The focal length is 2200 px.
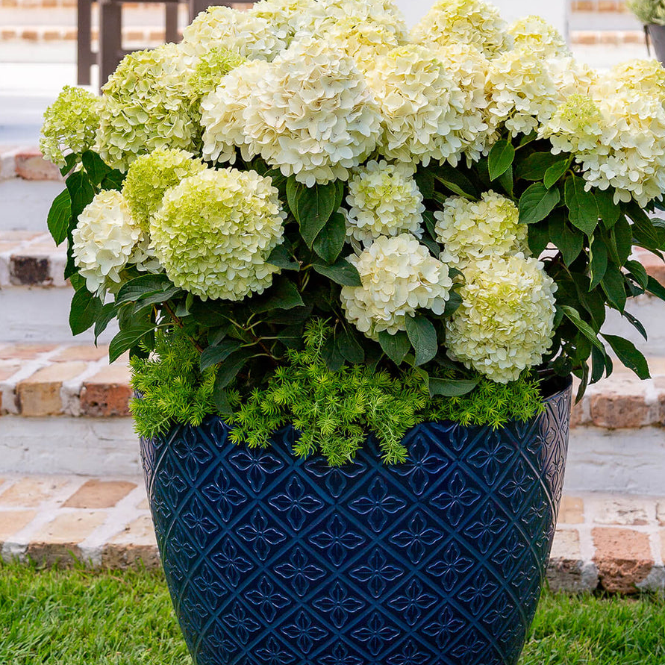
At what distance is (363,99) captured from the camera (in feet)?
7.40

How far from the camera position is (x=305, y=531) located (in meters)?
2.48

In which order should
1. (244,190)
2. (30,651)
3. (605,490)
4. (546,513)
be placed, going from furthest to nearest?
(605,490)
(30,651)
(546,513)
(244,190)

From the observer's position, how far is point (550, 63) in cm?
255

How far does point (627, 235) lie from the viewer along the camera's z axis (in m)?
2.49

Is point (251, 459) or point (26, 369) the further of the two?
point (26, 369)

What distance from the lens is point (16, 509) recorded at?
4.20 m

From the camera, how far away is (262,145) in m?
2.29

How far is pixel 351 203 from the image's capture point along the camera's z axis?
2354mm

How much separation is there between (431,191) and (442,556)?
0.41 metres

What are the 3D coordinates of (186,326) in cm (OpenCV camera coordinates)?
(-17, -1, 252)

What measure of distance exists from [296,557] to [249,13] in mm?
685

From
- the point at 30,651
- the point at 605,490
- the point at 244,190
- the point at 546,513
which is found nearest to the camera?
the point at 244,190

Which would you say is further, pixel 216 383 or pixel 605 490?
pixel 605 490

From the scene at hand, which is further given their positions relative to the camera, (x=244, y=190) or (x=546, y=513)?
(x=546, y=513)

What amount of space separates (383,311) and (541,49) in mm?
474

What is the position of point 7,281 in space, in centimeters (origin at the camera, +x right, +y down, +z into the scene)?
(-73, -11, 492)

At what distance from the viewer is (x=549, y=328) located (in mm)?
2439

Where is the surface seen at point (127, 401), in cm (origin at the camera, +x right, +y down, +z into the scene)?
(-41, 14, 438)

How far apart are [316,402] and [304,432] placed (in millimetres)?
36

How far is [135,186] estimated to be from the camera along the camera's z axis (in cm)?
235

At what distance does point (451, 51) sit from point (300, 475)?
0.50 metres

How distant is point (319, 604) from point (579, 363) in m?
0.49
